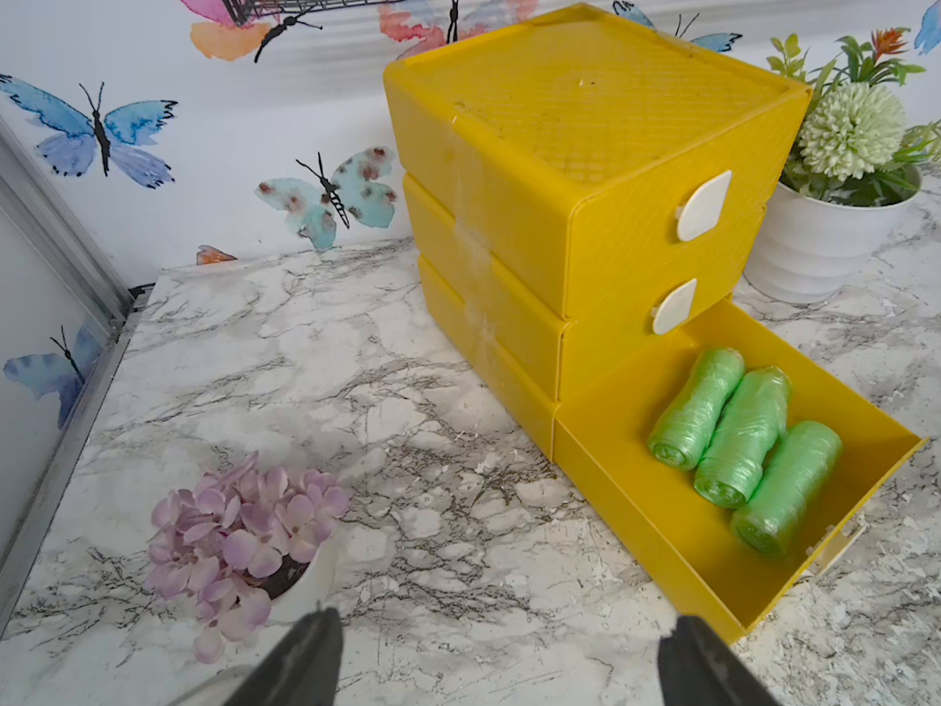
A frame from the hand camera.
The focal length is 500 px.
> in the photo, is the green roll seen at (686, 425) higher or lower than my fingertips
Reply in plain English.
The green roll seen at (686, 425) is higher in the photo.
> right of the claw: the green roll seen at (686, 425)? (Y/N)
Y
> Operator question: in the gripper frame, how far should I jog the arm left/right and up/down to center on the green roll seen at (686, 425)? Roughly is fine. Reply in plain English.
Move 14 cm to the right and 12 cm down.
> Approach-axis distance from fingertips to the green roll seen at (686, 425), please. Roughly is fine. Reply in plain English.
Roughly 24 cm.
